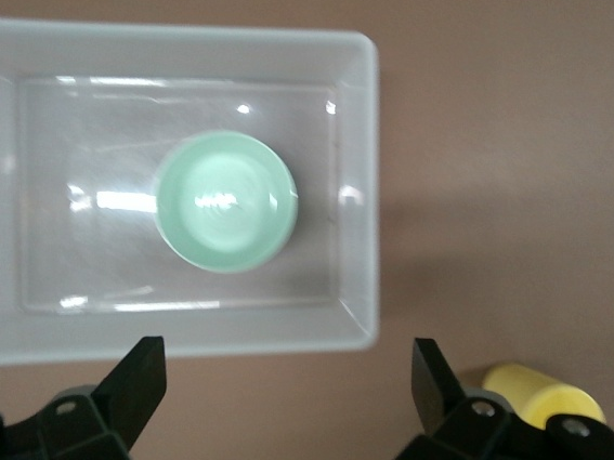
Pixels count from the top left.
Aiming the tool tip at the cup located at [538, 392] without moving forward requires 7.8 in to the right and 4.4 in down.
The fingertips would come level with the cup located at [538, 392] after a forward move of 7.0 in.
